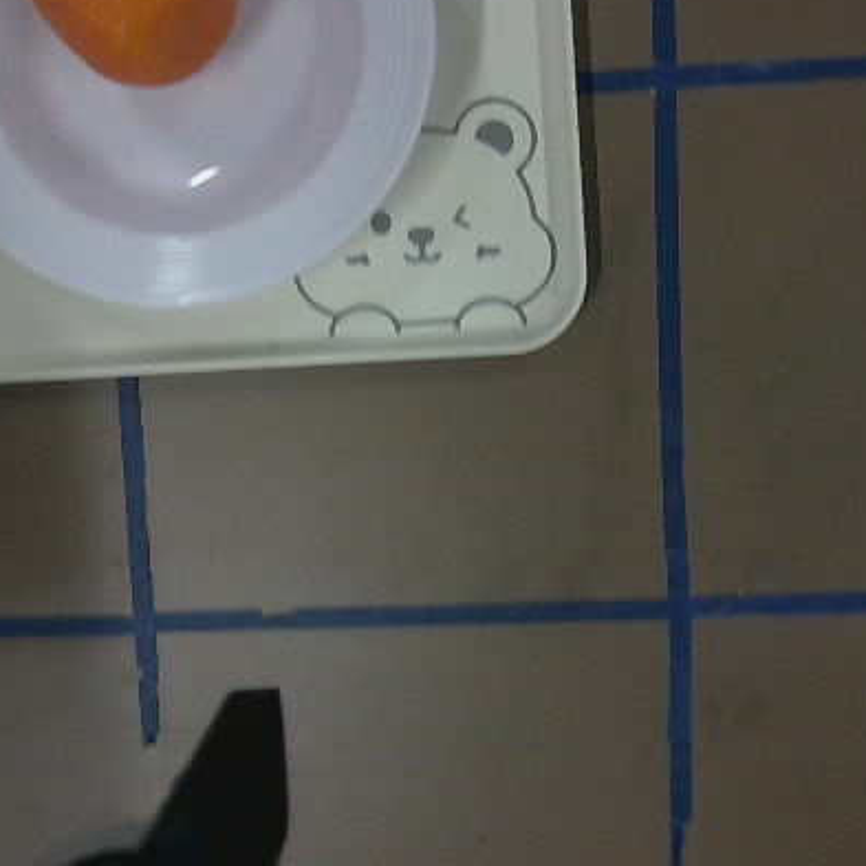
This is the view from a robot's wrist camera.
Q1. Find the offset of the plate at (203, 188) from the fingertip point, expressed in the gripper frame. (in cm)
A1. Left by 14.7 cm, then up by 9.0 cm, then forward by 29.7 cm.

